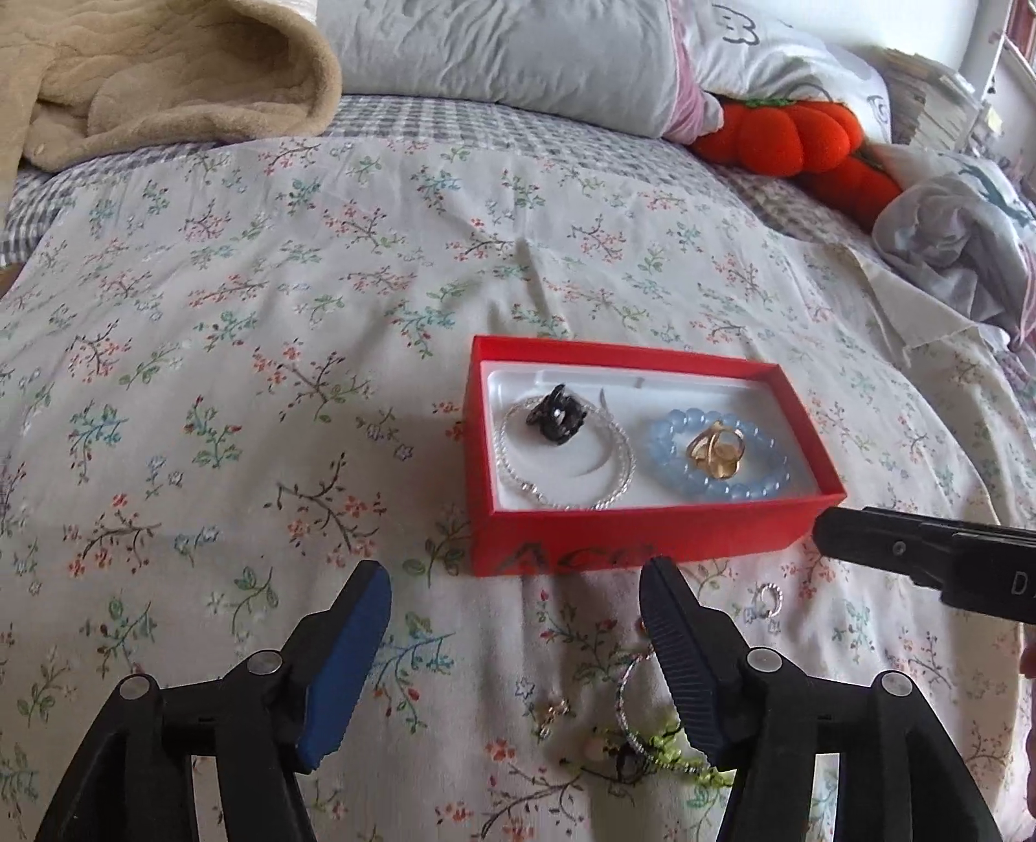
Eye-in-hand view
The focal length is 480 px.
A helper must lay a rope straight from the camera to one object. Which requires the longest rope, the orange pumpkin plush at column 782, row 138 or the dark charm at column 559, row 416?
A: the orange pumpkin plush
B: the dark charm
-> A
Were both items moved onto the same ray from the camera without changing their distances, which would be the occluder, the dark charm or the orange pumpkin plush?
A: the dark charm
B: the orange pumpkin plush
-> A
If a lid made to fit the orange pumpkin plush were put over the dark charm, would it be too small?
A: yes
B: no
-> B
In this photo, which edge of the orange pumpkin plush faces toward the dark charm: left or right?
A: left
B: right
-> A
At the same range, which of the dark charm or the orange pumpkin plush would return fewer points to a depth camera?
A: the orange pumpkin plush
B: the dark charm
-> B
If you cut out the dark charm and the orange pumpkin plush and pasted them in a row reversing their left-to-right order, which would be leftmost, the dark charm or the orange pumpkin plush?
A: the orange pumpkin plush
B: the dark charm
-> A
